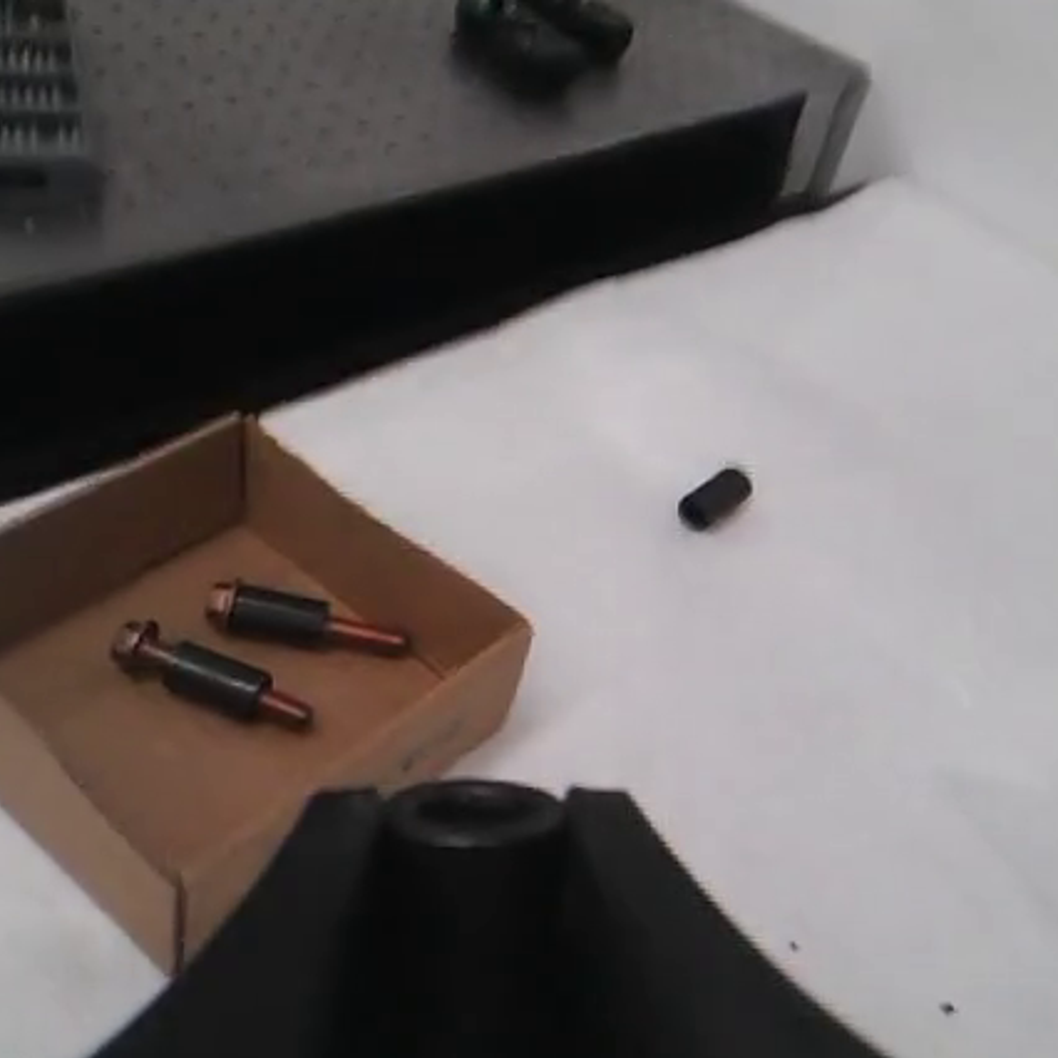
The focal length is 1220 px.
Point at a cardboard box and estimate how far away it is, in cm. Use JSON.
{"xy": [155, 795], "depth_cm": 39.8}
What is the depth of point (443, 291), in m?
0.674
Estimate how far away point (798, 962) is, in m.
0.389
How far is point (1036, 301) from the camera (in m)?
0.780
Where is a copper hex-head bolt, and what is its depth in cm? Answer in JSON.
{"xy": [204, 676], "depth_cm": 41.8}
